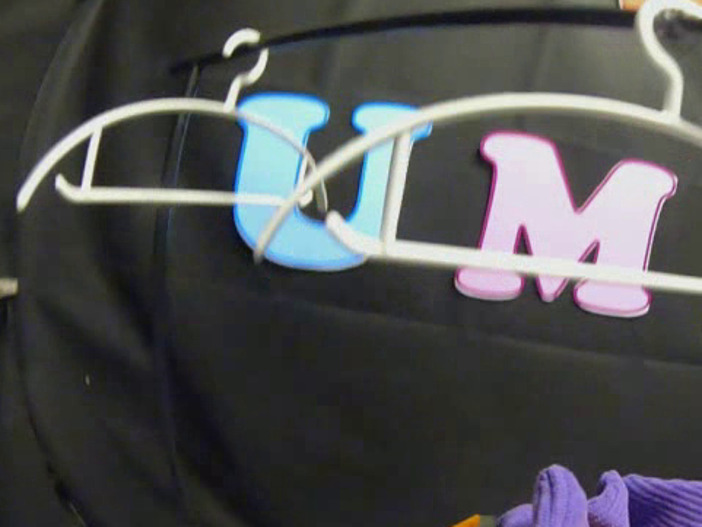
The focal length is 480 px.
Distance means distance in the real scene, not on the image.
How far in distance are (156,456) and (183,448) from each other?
0.303 ft

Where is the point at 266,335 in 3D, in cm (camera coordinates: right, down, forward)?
(-14.8, 13.2, 78.2)

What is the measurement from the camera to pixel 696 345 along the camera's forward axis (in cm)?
63.4

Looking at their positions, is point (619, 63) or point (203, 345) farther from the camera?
point (203, 345)

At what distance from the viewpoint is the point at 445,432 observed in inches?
27.83

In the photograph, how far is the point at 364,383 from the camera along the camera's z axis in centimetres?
74.3

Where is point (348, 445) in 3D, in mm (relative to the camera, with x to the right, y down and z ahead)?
(-22, 354, 760)

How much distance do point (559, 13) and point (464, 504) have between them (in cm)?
81.5

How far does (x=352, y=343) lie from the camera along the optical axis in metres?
0.74

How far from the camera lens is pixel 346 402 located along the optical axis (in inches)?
29.71

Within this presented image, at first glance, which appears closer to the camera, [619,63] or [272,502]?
[619,63]

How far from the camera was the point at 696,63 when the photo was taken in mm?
606

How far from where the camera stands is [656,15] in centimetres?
18.2

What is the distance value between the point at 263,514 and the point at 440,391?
1.660 ft

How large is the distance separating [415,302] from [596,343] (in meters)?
0.30

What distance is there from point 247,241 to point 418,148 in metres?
0.32

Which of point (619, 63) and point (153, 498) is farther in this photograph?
point (153, 498)

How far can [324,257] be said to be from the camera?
72.8 centimetres

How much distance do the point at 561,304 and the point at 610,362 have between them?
0.15 metres

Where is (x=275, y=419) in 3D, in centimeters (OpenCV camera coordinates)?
(-15.1, 30.8, 79.6)

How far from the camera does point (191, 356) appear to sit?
2.727ft
